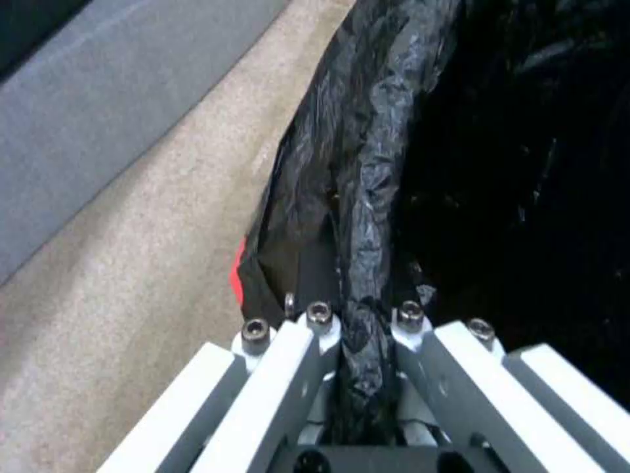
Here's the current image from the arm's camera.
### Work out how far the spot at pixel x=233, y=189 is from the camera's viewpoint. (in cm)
53

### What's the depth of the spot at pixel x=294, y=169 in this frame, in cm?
14

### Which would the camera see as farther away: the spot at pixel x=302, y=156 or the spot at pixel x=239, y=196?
spot at pixel x=239, y=196

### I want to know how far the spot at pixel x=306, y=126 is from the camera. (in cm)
14

